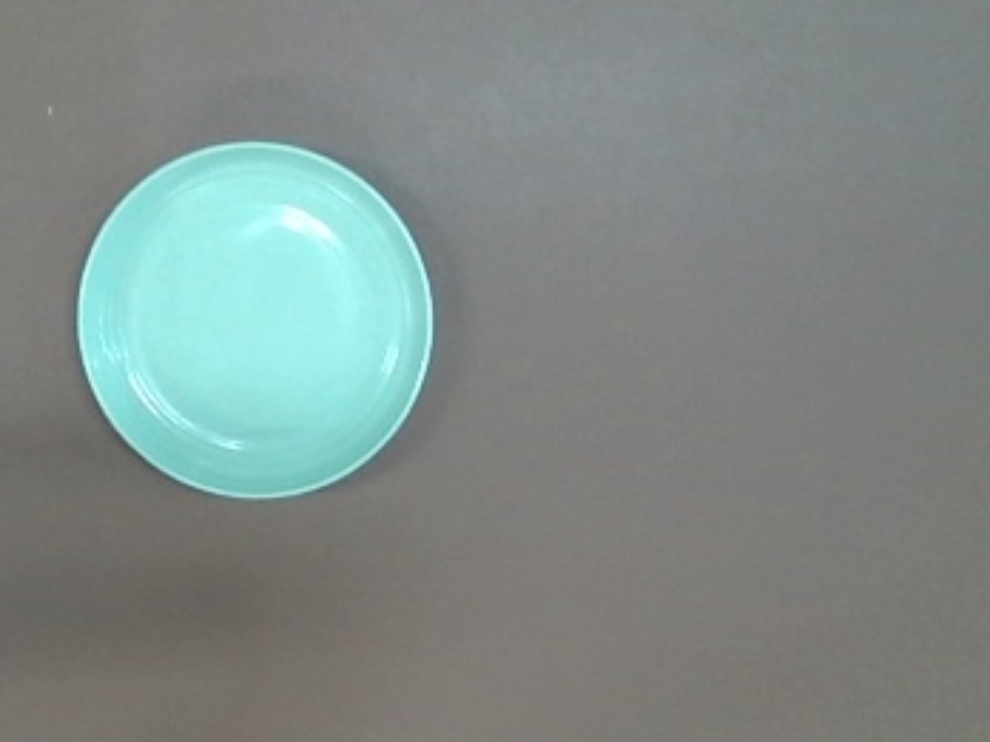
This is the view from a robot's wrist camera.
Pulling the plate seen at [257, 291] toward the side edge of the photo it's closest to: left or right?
Left

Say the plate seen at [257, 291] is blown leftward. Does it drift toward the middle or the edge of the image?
The edge

